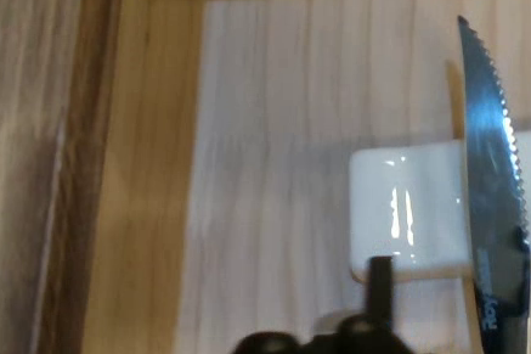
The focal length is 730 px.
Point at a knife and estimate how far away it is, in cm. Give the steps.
Location: (495, 186)
Opposite edges: (467, 212), (524, 208)
Size in the image = sqrt((524 - 467)**2 + (212 - 208)**2) = 57 px
True size ~ 1.8 cm
Distance from the camera = focal length * true size / size in the image = 730 * 1.8 / 57 = 23.1 cm
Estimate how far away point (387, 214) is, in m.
0.252
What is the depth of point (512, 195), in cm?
23.5
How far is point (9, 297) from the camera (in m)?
0.159
